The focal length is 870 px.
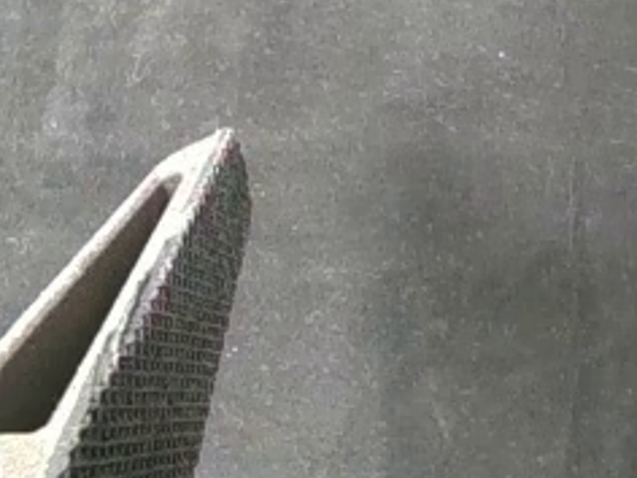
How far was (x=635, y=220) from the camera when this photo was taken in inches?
7.40

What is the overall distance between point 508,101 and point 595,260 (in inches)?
1.70

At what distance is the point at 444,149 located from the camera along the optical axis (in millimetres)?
202

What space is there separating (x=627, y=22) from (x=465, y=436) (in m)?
0.104

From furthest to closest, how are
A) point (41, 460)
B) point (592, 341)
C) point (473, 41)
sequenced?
point (473, 41), point (592, 341), point (41, 460)

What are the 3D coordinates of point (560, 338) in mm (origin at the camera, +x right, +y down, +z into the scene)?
(53, 22, 186)

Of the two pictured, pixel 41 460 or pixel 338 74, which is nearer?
pixel 41 460

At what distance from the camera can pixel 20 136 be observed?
22.8cm

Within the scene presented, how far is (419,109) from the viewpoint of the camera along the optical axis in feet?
0.676

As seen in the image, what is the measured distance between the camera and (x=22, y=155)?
226 mm

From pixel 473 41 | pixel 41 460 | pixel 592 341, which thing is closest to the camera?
pixel 41 460

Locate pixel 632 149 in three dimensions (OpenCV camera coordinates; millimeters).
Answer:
(72, -20, 192)

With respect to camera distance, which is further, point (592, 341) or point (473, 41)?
point (473, 41)

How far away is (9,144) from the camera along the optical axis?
228 millimetres

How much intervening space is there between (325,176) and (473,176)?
0.114 ft

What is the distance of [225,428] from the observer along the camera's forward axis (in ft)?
0.649

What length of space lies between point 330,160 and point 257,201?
0.019 metres

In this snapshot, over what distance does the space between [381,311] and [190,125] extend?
66 mm

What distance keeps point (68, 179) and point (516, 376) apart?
11.5cm

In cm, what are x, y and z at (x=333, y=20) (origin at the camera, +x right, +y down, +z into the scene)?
(0.4, -5.4, 21.7)

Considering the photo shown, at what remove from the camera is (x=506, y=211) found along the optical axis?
0.195 metres

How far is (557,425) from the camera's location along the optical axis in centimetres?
18.2
